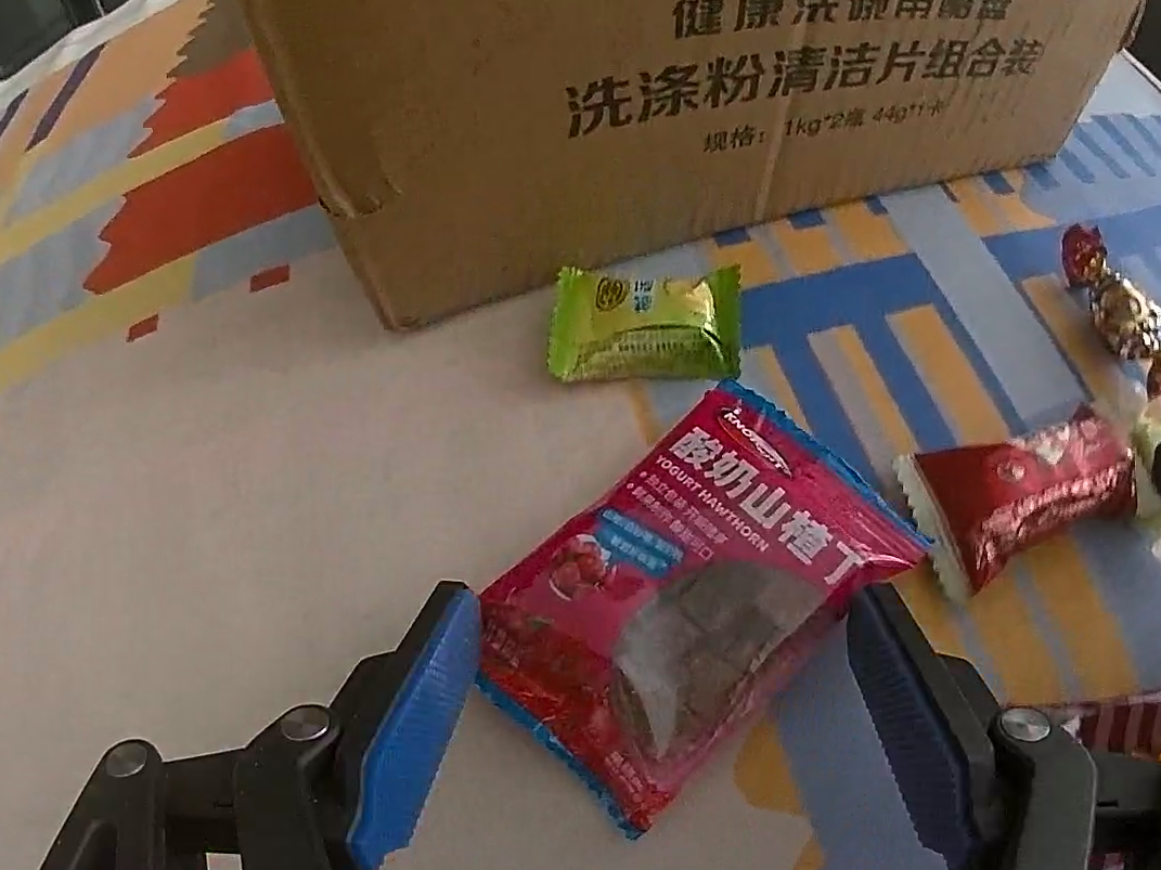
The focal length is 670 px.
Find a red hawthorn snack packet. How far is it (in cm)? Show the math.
Pixel: (674, 602)
Opposite edges: (596, 504), (777, 690)
Size in the image = √((777 - 596)² + (690 - 504)²) = 260 px
Actual size ≈ 4.9 cm
Distance = focal length × actual size / size in the image = 670 × 4.9 / 260 = 12.6 cm
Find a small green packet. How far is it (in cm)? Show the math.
Pixel: (615, 328)
Opposite edges: (550, 324), (740, 322)
Size in the image = √((740 - 550)² + (324 - 322)²) = 190 px
Actual size ≈ 4.3 cm
Distance = focal length × actual size / size in the image = 670 × 4.3 / 190 = 15.2 cm
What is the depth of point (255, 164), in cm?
19.8
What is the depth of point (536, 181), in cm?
13.2
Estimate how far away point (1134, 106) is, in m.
0.232
